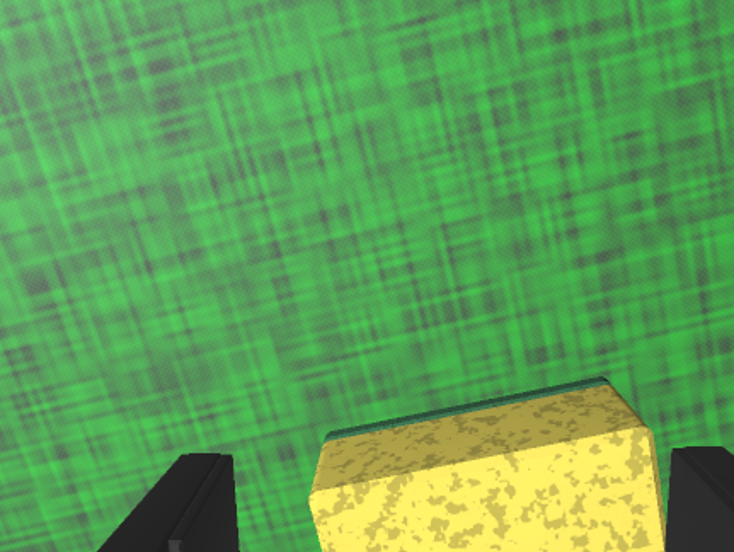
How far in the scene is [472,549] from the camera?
171 mm

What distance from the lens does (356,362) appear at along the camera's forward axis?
0.671ft

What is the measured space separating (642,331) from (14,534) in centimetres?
21.4

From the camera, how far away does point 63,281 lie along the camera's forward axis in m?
0.204

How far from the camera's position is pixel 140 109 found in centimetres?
19.3

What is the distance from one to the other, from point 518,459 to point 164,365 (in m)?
0.112

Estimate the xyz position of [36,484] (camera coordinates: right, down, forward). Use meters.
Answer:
(-0.107, 0.068, 0.218)

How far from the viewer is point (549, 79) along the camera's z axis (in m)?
0.185

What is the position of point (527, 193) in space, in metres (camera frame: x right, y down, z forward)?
(0.047, -0.024, 0.192)

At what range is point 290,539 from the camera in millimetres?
218

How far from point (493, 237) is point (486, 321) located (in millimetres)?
26

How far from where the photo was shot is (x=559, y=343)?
0.200 metres

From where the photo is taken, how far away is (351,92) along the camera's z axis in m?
0.189

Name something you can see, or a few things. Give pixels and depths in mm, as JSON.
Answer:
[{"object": "sponge", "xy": [493, 527], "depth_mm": 170}]

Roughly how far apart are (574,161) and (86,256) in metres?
0.147
